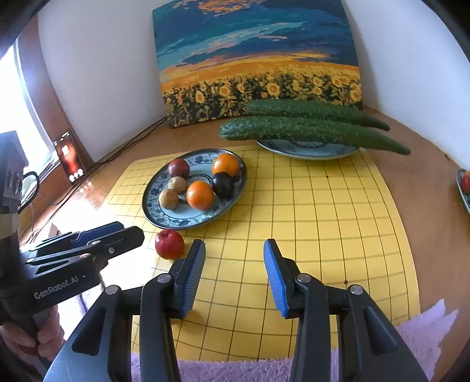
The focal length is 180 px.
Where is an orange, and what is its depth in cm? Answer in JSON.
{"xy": [199, 194], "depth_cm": 19.1}
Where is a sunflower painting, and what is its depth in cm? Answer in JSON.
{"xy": [224, 53], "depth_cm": 31.3}
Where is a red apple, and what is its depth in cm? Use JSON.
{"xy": [169, 240], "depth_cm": 16.2}
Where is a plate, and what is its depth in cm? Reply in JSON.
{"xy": [294, 149], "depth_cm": 24.6}
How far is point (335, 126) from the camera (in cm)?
18.9
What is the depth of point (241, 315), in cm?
12.7
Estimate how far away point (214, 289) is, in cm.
14.7
